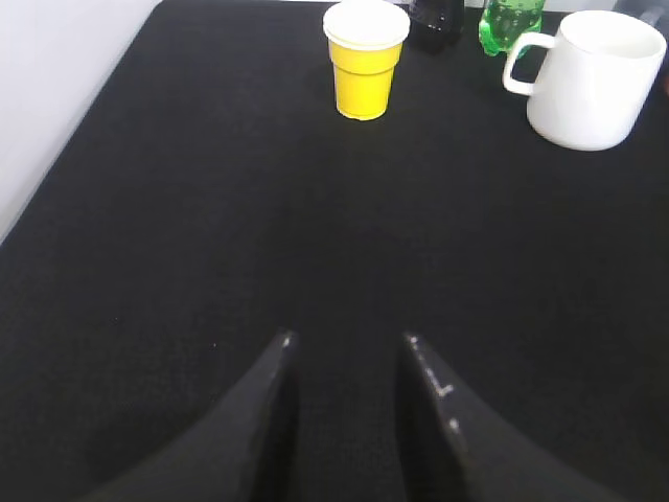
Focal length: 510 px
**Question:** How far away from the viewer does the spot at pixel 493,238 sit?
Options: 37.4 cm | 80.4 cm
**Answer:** 37.4 cm

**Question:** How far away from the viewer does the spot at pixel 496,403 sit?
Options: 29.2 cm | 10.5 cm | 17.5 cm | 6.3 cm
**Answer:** 29.2 cm

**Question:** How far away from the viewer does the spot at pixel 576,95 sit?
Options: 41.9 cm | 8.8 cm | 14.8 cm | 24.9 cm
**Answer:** 41.9 cm

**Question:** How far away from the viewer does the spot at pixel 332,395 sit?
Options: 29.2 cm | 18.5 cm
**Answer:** 29.2 cm

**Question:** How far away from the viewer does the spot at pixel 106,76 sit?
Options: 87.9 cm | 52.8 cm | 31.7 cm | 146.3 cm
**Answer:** 52.8 cm

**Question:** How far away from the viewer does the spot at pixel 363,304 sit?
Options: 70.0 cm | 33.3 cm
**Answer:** 33.3 cm

